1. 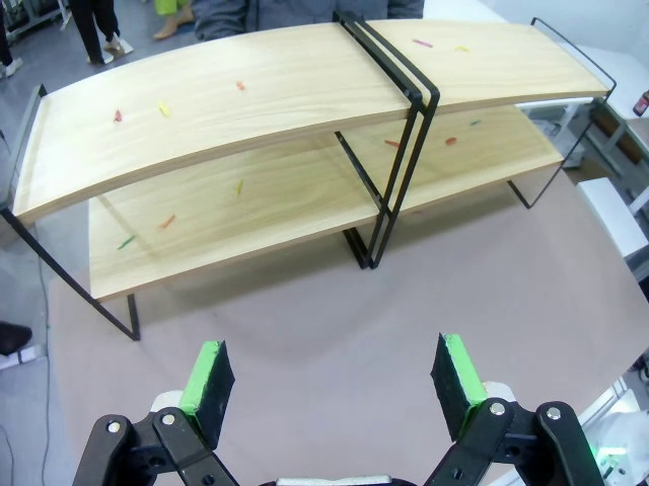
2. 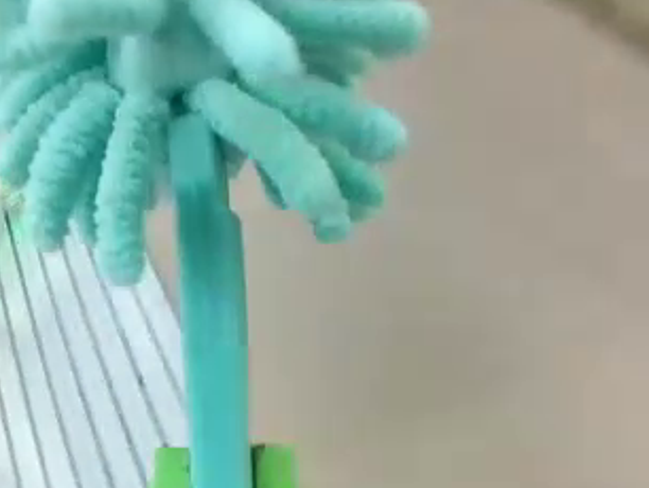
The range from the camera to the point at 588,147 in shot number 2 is 55.9 centimeters.
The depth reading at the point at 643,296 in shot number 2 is 46.8 centimeters.
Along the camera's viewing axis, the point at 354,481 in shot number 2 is 43.8 centimeters out.
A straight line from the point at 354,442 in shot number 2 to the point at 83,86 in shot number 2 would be 37.8 centimeters long.
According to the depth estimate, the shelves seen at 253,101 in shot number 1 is 33.0 centimeters from the camera.
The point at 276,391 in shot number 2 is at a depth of 49.2 centimeters.
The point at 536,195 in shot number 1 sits 74.7 centimeters from the camera.
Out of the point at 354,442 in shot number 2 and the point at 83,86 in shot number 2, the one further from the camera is the point at 354,442 in shot number 2.
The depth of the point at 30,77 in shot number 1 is 212.6 centimeters.
